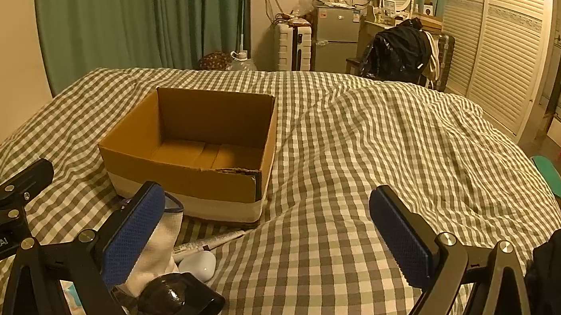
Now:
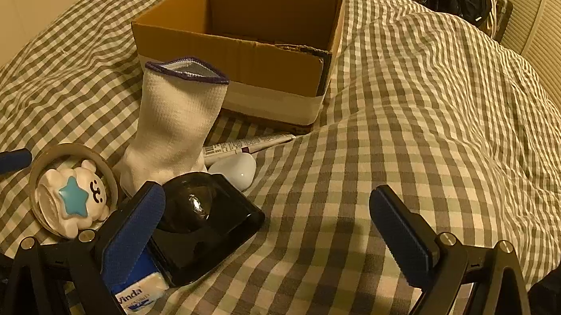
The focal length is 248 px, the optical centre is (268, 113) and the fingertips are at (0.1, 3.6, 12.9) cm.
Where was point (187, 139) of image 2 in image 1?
[159, 251]
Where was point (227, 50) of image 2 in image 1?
[178, 174]
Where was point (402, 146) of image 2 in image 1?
[324, 235]
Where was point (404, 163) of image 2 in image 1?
[324, 250]
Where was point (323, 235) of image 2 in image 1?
[265, 308]
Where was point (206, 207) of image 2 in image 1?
[181, 296]
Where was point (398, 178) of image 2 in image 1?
[318, 263]
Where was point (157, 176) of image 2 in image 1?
[141, 278]
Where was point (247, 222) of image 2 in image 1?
[212, 304]
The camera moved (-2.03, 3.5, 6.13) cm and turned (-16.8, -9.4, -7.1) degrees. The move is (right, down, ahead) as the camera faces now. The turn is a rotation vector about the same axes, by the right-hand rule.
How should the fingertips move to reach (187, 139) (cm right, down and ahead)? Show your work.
In image 1: (159, 251)
Lens distortion: too large to triangulate
Estimated depth: about 15.3 cm
Right of the camera: about -5.2 cm
Down from the camera: about 1.7 cm
From the fingertips = (right, down, depth) - fingertips = (-5.2, 1.7, 15.3) - (0.1, 3.6, 12.9) = (-5.3, -1.9, 2.4) cm
Between the fingers? no
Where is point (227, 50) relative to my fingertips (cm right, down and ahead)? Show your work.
In image 1: (178, 174)
Lens distortion: too large to triangulate
Estimated depth: about 21.3 cm
Right of the camera: about -3.6 cm
Down from the camera: about -5.6 cm
From the fingertips = (right, down, depth) - fingertips = (-3.6, -5.6, 21.3) - (0.1, 3.6, 12.9) = (-3.7, -9.2, 8.4) cm
Between the fingers? no
